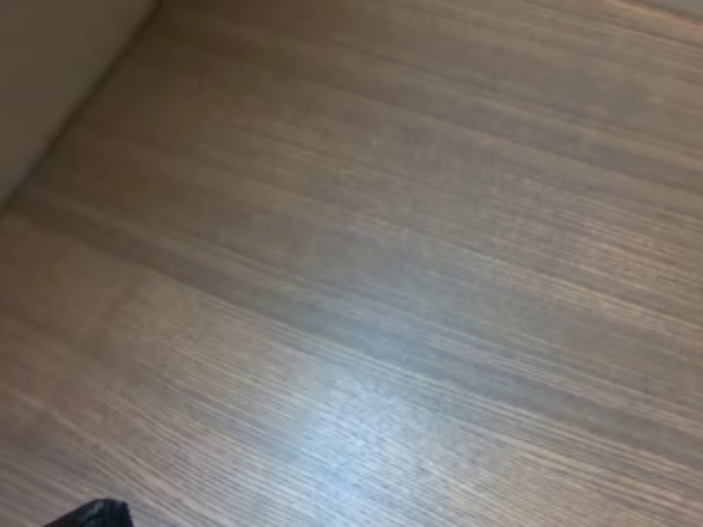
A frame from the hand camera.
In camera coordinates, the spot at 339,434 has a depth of 36 centimeters.
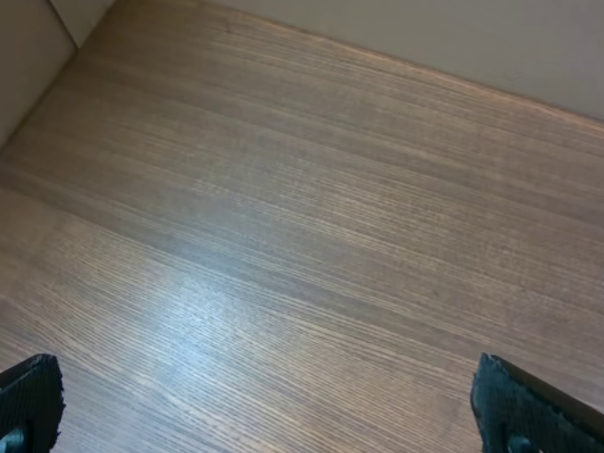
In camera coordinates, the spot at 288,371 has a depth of 33 centimeters.
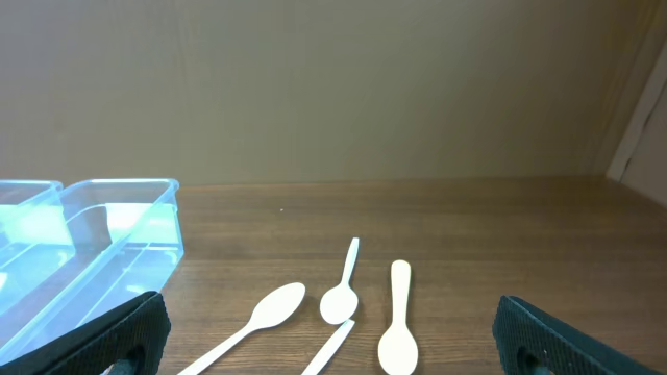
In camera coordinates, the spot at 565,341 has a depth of 7 centimeters.
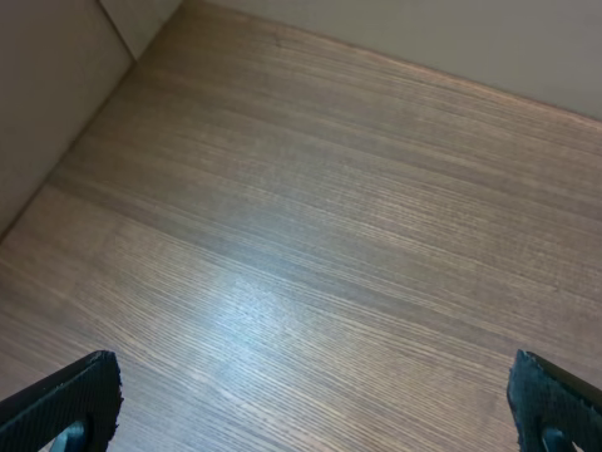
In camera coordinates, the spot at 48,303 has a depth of 38 centimeters.
